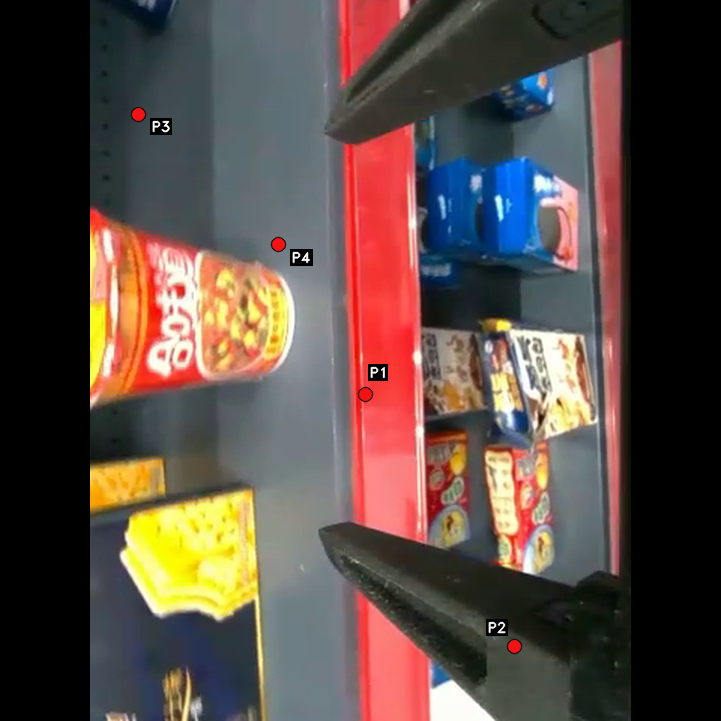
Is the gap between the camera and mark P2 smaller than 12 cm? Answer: Yes.
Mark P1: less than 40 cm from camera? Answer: Yes.
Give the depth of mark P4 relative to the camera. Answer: 30.3 cm.
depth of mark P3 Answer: 46.4 cm.
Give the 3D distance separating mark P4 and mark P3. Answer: 27.0 cm.
